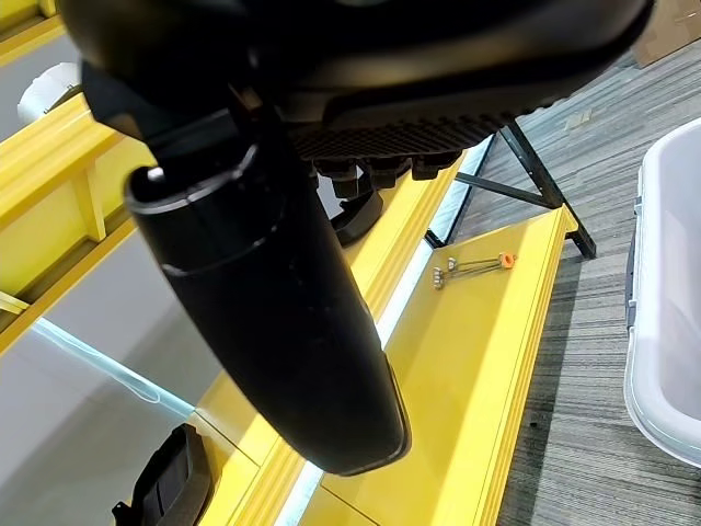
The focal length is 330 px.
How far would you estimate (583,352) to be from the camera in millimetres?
821

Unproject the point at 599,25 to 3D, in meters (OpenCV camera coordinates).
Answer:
(0.034, -0.033, 0.044)

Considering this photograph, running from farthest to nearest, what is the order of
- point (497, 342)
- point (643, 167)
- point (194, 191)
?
point (497, 342) > point (643, 167) > point (194, 191)

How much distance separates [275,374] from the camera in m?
0.073

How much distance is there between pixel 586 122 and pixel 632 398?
1649 mm

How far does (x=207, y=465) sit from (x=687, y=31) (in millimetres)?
2147

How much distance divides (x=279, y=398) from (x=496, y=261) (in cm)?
95.0

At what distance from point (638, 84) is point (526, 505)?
1675 millimetres

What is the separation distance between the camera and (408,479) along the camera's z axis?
67.0cm

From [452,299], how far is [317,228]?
929 millimetres

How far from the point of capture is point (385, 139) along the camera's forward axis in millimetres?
68

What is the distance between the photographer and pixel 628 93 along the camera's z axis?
1382 millimetres

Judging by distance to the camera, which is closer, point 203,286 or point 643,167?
point 203,286

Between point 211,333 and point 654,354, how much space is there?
1.191ft

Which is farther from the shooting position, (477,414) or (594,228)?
(594,228)

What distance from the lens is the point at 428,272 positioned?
111.8 cm

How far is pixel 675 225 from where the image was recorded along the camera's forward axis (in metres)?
0.388

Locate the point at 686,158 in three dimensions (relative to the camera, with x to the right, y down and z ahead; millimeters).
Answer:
(453, -150, 436)

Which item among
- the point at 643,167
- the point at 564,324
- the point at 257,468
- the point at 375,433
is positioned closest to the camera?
the point at 375,433

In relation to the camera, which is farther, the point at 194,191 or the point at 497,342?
the point at 497,342

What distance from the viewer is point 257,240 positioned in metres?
0.061

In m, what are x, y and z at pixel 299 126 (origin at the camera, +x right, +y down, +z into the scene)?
(-0.009, -0.027, 0.063)

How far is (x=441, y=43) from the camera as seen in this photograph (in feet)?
0.151
